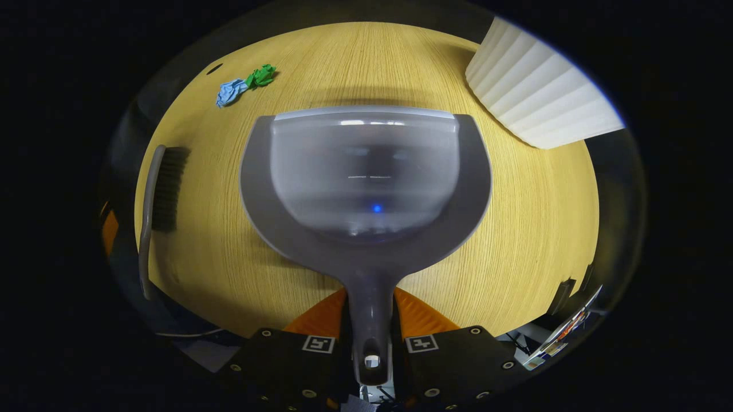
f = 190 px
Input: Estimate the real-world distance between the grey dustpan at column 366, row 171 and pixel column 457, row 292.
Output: Roughly 16.5 centimetres in a straight line.
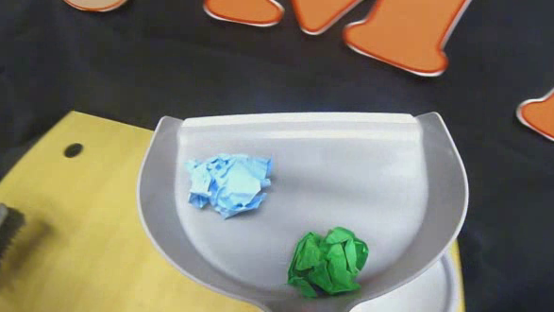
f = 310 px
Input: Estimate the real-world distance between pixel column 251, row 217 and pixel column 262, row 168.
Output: Roughly 3.3 centimetres in a straight line.
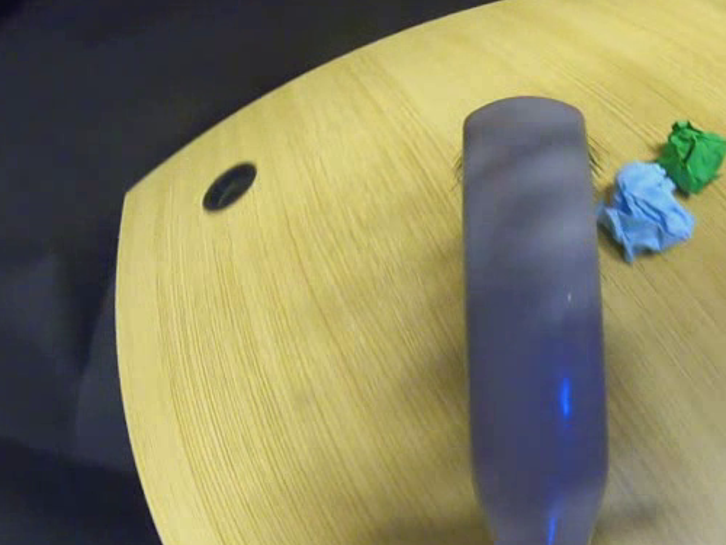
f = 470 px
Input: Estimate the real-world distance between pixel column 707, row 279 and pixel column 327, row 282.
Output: Roughly 23.5 centimetres in a straight line.
